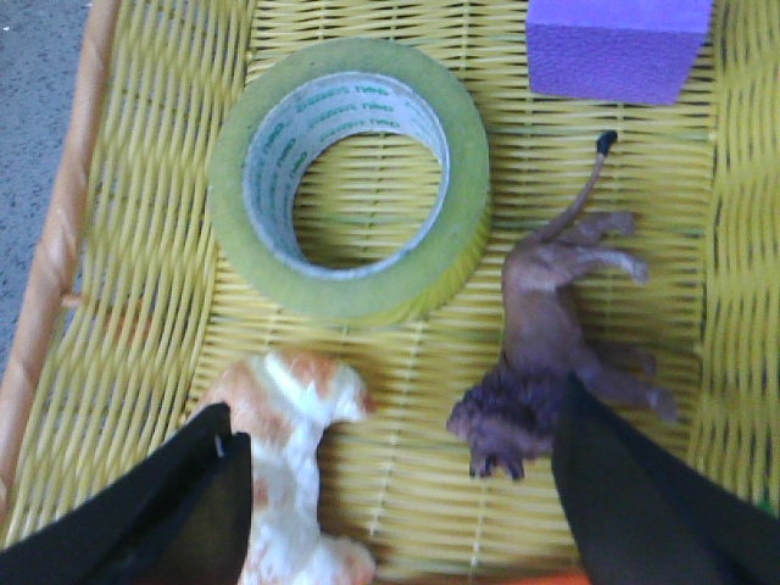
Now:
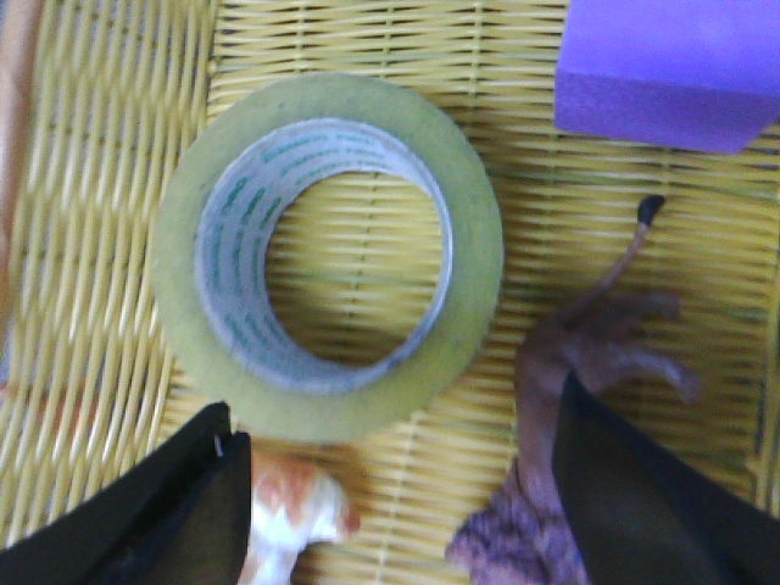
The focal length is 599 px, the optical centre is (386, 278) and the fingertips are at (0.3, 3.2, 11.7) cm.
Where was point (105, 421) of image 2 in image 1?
[157, 336]
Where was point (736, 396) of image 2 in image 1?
[683, 297]
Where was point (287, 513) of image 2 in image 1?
[316, 387]
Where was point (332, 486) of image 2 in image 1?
[352, 373]
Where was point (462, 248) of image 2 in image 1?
[457, 162]
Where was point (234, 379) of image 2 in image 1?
[275, 273]
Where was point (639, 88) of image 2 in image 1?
[588, 35]
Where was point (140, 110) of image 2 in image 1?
[192, 85]
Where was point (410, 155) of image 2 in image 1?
[414, 95]
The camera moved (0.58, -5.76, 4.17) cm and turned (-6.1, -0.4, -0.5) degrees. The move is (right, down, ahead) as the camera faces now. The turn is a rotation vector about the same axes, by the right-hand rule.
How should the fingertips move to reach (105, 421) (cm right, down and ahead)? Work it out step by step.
Match in image 1: (157, 336)
Lens distortion: small
With the camera's turn undone = (157, 336) rotated by (6.1, 0.4, 0.5) degrees = (163, 270)
Parallax in y = 270 - 421 = -151 px
Pixels from centre = 270 - 278 = -8 px
Depth = (focal length * move down - pixels from centre * move ahead) / parallax = (599 * (-5.76) - (-8) * 4.17) / (-151) = (-3450.24 - (-33.36)) / (-151) = -3416.88 / (-151) = 22.6 cm
Right of the camera = (x - centre x) * depth / focal length = (105 - 386) * 22.6 / 599 = -10.6 cm
Down from the camera = (y - centre y) * depth / focal length = (421 - 278) * 22.6 / 599 = 5.4 cm
From the fingertips = (right, down, depth) - fingertips = (-10.6, 5.4, 22.6) - (0.3, 3.2, 11.7) = (-10.9, 2.2, 10.9) cm
Between the fingers? no
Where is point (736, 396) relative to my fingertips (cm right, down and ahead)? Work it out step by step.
Match in image 1: (683, 297)
Lens distortion: small
With the camera's turn undone = (683, 297) rotated by (6.1, 0.4, 0.5) degrees = (689, 236)
Parallax in y = 236 - 396 = -160 px
Pixels from centre = 236 - 278 = -42 px
Depth = (focal length * move down - pixels from centre * move ahead) / parallax = (599 * (-5.76) - (-42) * 4.17) / (-160) = (-3450.24 - (-175.14)) / (-160) = -3275.1 / (-160) = 20.5 cm
Right of the camera = (x - centre x) * depth / focal length = (736 - 386) * 20.5 / 599 = 12.0 cm
Down from the camera = (y - centre y) * depth / focal length = (396 - 278) * 20.5 / 599 = 4.0 cm
From the fingertips = (right, down, depth) - fingertips = (12.0, 4.0, 20.5) - (0.3, 3.2, 11.7) = (11.7, 0.8, 8.8) cm
Between the fingers? no
